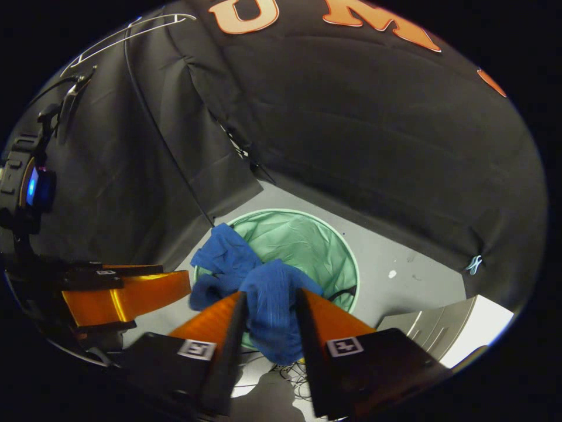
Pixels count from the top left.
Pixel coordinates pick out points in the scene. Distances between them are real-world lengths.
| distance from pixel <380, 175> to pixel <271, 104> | 0.567 metres |
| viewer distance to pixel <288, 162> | 0.928 metres |
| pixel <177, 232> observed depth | 0.967 metres |
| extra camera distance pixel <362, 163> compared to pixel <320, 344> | 0.636 metres |
